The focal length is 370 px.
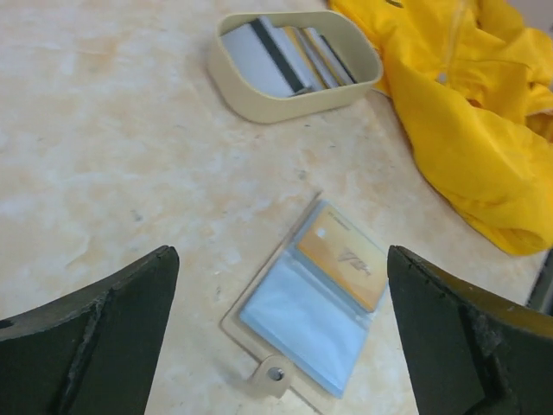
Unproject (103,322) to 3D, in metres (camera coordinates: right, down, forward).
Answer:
(-0.041, 0.027, 0.087)

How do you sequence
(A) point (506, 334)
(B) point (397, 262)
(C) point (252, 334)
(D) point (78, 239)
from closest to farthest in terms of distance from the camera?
(A) point (506, 334), (B) point (397, 262), (D) point (78, 239), (C) point (252, 334)

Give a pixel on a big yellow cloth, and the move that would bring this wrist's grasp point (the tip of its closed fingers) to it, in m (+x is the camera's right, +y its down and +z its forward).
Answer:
(471, 113), offset (0.202, -0.117, 0.237)

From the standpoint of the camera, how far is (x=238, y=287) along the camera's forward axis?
284 mm

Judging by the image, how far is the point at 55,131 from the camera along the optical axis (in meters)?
0.27

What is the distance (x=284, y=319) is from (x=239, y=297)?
3.7 centimetres

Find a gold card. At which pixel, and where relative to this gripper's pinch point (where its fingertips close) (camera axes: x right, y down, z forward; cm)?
[343,260], offset (5.6, 2.6, 17.0)

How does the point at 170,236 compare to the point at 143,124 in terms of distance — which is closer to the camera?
the point at 170,236

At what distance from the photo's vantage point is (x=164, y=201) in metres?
0.29

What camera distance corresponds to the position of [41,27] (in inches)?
12.00

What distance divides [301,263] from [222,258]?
64mm

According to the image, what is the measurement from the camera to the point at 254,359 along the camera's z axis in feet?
0.88

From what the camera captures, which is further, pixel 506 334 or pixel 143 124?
pixel 143 124

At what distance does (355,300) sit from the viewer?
0.31m

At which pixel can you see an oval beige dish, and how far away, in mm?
[289,107], 344 mm

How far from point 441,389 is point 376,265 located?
0.782 ft

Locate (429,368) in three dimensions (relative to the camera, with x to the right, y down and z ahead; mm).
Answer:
(43, 46, 105)

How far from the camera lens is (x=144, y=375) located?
0.375ft

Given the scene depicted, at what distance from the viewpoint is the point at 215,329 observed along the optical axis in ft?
0.86

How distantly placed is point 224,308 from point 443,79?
421 mm
